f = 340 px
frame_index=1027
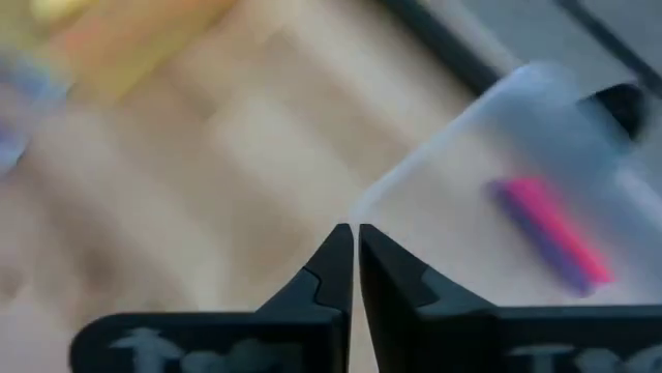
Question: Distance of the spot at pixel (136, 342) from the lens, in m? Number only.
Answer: 0.034

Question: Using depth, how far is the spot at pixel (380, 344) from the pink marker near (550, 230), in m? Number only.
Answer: 0.177

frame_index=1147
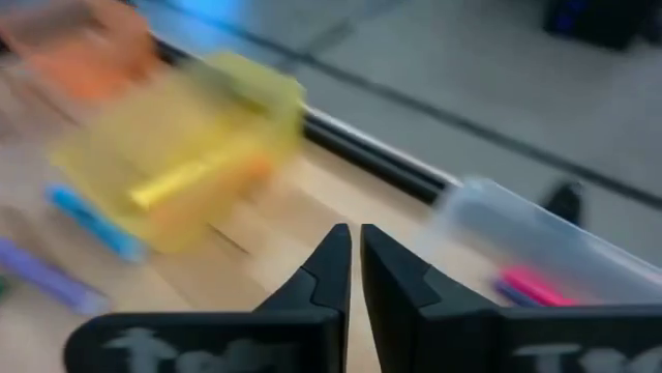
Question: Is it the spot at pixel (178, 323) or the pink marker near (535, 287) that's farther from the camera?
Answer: pink marker near (535, 287)

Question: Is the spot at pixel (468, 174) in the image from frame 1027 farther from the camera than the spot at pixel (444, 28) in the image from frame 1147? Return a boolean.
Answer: false

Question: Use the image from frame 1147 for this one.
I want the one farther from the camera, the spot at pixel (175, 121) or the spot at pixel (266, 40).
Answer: spot at pixel (266, 40)

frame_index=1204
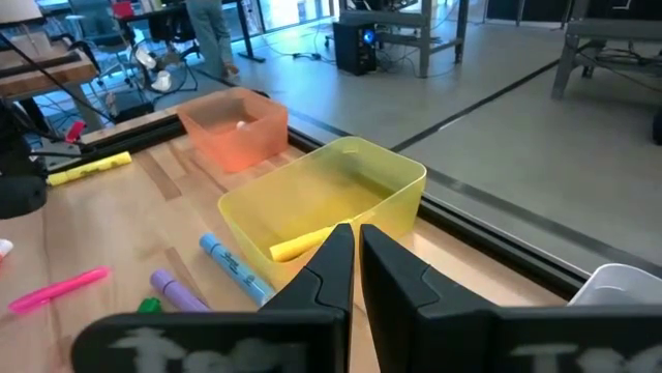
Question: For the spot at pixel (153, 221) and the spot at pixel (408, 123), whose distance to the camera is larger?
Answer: spot at pixel (408, 123)

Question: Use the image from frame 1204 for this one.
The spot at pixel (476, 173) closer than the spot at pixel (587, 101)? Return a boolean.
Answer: true

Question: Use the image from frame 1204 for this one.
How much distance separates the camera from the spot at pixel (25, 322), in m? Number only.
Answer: 0.316

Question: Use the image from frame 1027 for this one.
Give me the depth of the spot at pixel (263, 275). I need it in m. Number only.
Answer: 0.195

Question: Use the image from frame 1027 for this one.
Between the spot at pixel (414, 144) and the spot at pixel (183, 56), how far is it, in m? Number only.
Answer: 0.155

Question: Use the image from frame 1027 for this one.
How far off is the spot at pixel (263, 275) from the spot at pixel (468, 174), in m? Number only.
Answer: 0.139

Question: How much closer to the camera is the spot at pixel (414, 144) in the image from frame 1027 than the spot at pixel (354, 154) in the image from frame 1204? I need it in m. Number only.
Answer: 0.205

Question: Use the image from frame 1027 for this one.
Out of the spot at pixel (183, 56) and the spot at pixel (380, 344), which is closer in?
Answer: spot at pixel (380, 344)

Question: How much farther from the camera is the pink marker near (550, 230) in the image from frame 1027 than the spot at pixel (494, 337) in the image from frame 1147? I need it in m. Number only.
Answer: 0.170

